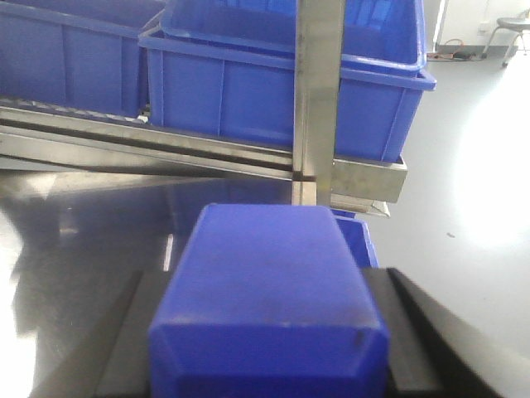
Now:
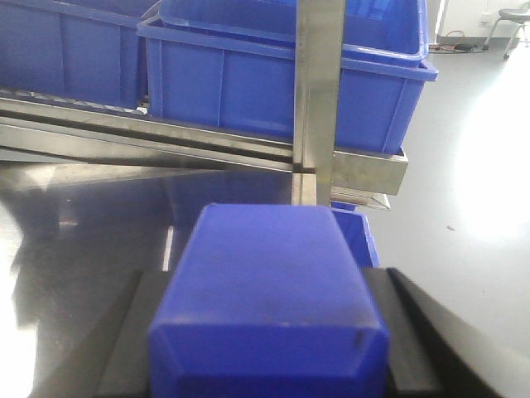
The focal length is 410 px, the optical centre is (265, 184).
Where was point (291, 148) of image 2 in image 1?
[290, 156]
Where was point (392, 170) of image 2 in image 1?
[392, 178]
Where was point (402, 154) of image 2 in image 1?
[401, 162]
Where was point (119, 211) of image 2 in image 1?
[120, 220]
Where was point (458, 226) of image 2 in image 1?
[458, 233]
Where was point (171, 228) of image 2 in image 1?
[171, 236]
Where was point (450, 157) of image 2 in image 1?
[450, 164]
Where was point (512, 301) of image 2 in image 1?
[513, 309]
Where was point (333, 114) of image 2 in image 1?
[332, 122]
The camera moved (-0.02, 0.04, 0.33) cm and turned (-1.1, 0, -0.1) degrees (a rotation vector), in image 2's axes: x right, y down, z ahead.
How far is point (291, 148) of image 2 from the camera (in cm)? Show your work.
Match in image 1: (290, 156)
Lens distortion: small
Corrected for the turn = (290, 156) rotated by (1.1, 0, 0.1) degrees = (290, 148)
Disparity in x = 290 - 291 = -1 px, too small to triangulate
Estimated depth ≈ 70.0 cm
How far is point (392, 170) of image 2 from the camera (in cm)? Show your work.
Match in image 1: (392, 178)
Lens distortion: small
Corrected for the turn = (392, 178) rotated by (1.1, 0, 0.1) degrees = (392, 170)
Disparity in x = 392 - 392 = 0 px, too small to triangulate
Estimated depth ≈ 70.7 cm
